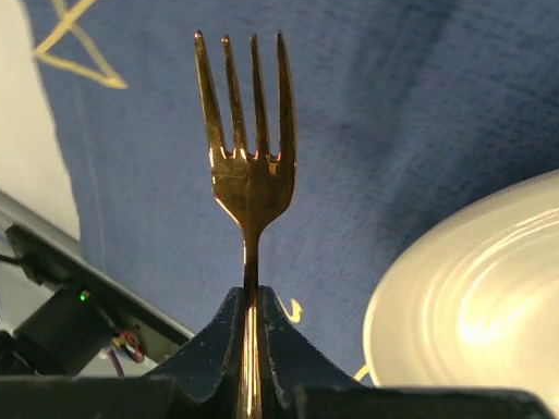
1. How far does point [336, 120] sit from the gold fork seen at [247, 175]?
1.7 inches
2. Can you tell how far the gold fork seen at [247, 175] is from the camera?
4.6 inches
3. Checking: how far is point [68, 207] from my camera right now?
11.5 inches
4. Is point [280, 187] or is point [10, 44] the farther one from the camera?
point [10, 44]
